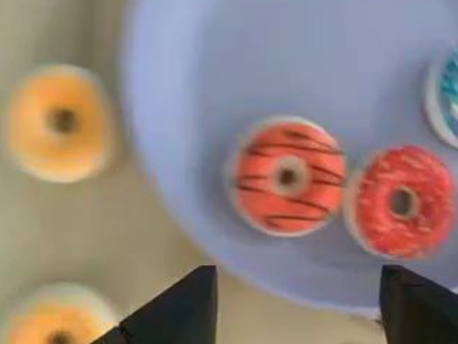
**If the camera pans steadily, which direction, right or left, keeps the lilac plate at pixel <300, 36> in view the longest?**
right

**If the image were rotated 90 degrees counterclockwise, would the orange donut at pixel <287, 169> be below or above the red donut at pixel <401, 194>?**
below

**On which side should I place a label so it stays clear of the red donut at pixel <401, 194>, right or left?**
left

